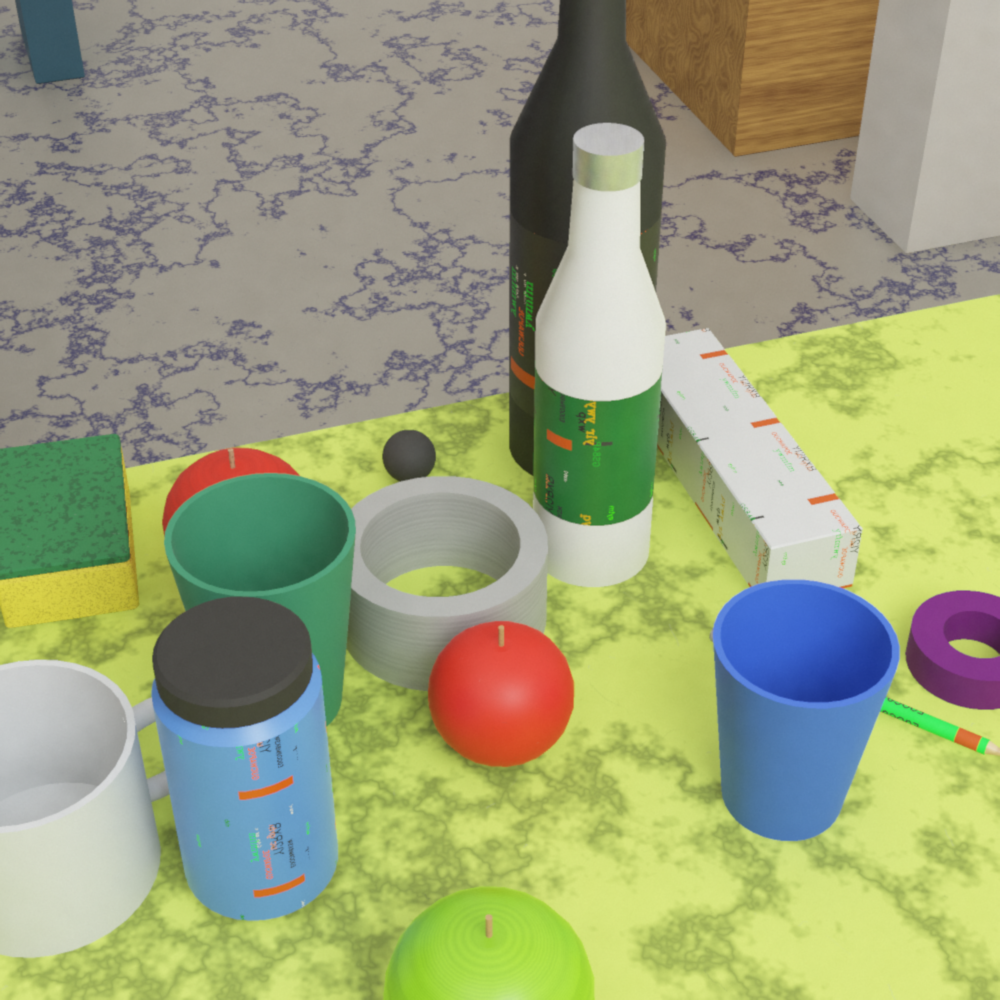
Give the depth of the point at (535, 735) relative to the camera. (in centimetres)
71.0 centimetres.
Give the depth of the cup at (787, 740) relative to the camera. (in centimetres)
65.8 centimetres.
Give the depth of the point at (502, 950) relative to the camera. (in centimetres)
58.1 centimetres.
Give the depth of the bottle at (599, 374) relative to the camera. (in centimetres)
75.1 centimetres.
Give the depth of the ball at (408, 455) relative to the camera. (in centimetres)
87.8 centimetres.
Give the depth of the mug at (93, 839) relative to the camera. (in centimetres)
63.8 centimetres.
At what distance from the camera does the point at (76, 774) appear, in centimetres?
72.5 centimetres.
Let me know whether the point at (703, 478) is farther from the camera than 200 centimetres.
No.
